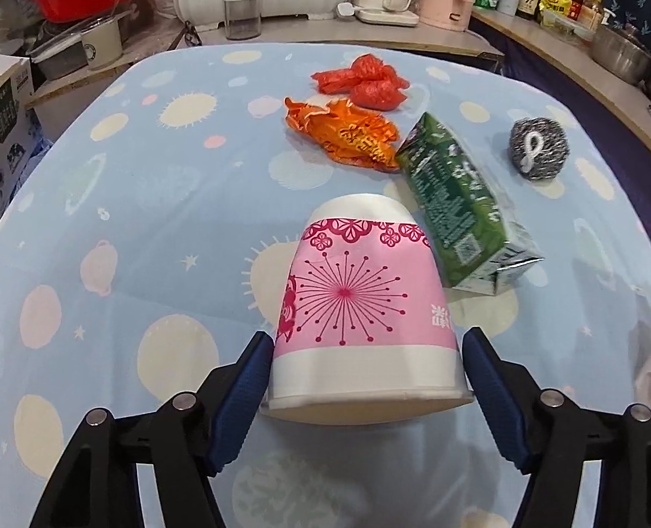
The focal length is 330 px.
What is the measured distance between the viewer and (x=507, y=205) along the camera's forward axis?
0.539 feet

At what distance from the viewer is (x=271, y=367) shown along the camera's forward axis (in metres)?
0.11

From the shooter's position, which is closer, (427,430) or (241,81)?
(427,430)

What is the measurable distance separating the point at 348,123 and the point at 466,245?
4.67 inches

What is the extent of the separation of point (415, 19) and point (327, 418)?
0.77 metres

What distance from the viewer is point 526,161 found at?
9.08 inches

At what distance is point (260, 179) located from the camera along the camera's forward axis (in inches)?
9.24

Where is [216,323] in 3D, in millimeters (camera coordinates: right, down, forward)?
(-61, 33, 175)

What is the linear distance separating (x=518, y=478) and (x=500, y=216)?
143 mm

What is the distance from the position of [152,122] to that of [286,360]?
29.7 cm

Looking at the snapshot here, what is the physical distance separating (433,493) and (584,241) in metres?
0.23

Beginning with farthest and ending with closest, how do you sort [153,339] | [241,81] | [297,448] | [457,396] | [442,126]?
[241,81]
[442,126]
[153,339]
[297,448]
[457,396]

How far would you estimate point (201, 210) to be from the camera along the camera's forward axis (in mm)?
217

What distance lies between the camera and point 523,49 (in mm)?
560

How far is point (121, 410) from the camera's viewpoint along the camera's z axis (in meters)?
0.14

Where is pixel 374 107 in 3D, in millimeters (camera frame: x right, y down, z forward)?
(44, -149, 289)

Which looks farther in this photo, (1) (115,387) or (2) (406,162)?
(2) (406,162)

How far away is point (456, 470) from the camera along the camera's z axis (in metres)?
0.13

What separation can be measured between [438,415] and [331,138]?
19.0 cm

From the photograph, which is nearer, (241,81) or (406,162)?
(406,162)

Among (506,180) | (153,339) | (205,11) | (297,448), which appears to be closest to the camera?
(297,448)

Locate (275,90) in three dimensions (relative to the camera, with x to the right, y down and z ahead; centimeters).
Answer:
(-5.6, -18.0, 31.2)

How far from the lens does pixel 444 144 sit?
0.19 m
